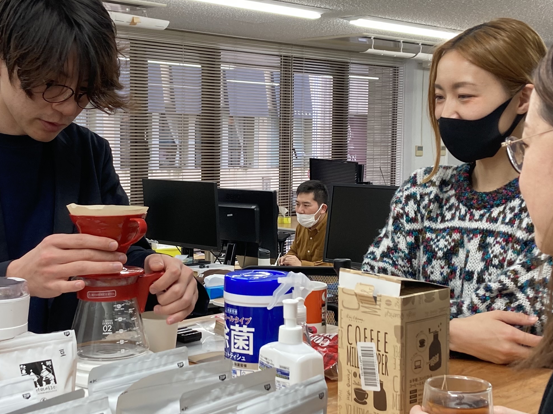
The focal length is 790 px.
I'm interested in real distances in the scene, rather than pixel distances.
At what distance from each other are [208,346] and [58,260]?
32 cm

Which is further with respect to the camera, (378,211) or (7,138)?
(378,211)

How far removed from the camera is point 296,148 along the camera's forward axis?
8.90m

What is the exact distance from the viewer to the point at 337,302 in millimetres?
1289

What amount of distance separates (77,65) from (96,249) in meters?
0.41

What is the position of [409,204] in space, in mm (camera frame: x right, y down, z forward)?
(314, -5, 1878)

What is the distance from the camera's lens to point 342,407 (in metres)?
1.21

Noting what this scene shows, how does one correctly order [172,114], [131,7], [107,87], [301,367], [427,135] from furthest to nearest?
[427,135]
[172,114]
[131,7]
[107,87]
[301,367]

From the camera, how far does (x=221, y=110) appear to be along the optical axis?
8.21 meters

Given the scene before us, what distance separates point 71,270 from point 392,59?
346 inches

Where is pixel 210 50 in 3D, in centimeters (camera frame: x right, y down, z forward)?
(-67, -158, 803)

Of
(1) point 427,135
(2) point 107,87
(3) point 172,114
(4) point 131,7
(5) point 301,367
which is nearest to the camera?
(5) point 301,367

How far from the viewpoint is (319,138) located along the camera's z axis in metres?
9.14

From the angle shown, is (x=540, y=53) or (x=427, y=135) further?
(x=427, y=135)

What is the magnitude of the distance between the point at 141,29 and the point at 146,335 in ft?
19.9

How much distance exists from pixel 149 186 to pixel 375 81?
16.7ft

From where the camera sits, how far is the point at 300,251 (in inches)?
225

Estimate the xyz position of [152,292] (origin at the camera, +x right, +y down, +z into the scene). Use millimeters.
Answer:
(-219, 151, 1396)

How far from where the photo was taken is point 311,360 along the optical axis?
108 centimetres

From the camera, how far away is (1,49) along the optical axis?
1473 mm

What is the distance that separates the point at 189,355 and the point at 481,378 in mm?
532

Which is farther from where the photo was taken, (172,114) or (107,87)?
(172,114)

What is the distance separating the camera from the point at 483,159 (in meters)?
1.81
